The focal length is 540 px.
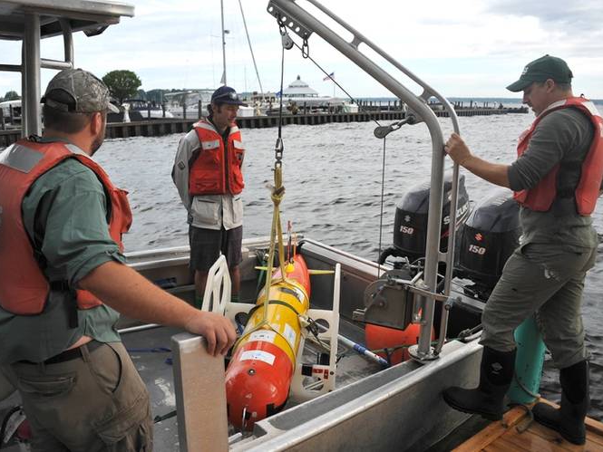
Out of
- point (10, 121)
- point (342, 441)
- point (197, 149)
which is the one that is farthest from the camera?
point (10, 121)

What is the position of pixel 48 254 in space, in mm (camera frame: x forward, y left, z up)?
(1494, 711, -82)

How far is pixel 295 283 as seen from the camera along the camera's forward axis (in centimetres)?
405

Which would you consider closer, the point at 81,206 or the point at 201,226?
the point at 81,206

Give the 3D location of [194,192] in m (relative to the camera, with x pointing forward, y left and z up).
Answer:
(4.33, 0.87, 0.27)

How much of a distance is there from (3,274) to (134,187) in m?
16.9

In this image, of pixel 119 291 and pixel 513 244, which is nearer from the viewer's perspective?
pixel 119 291

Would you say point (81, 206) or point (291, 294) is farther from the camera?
point (291, 294)

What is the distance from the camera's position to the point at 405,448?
309 centimetres

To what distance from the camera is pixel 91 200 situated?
1.54m

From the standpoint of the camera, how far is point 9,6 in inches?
85.6

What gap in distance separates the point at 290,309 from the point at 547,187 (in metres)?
1.72

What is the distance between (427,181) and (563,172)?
9.16 ft

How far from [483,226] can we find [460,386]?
170 cm

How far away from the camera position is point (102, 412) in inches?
67.8

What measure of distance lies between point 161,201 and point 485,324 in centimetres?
1353

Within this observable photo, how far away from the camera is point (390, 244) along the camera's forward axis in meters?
10.4

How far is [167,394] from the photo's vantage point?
357 centimetres

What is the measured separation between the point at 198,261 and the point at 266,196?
462 inches

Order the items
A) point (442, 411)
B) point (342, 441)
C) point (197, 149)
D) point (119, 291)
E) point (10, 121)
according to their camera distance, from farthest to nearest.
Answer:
point (10, 121) → point (197, 149) → point (442, 411) → point (342, 441) → point (119, 291)

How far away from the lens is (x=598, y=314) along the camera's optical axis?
6.83 meters

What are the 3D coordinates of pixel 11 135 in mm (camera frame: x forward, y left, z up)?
(23007, 12575, 3929)

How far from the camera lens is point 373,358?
3.79m
